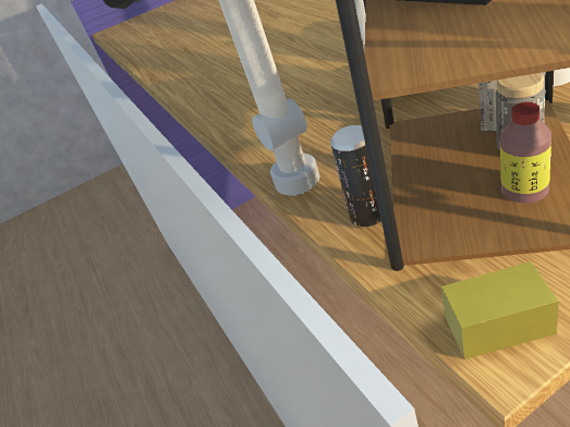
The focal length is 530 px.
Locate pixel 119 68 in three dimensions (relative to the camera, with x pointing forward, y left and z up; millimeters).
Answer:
(1895, 588, 519)

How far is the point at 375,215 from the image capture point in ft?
2.273

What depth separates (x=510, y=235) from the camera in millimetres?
620

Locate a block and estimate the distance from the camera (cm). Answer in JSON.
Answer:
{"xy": [500, 309], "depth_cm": 49.7}

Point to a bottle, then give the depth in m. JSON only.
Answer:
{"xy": [525, 155], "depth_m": 0.609}

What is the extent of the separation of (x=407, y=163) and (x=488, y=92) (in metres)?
0.155

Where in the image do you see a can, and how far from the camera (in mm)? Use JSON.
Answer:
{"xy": [355, 175], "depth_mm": 651}

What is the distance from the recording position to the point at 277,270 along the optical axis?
49.1cm

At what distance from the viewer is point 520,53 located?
0.480 metres

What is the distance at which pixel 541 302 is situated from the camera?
0.491 m

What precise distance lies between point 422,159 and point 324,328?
429 millimetres

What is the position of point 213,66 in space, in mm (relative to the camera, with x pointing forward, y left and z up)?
(1296, 176, 360)

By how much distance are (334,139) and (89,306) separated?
180.3 centimetres

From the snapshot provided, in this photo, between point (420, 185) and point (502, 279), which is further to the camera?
point (420, 185)

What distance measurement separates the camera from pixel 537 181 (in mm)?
632

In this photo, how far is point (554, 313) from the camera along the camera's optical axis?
1.632 feet

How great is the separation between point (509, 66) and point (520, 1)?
0.153 m

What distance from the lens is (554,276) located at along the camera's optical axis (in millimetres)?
570

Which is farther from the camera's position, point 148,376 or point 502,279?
point 148,376
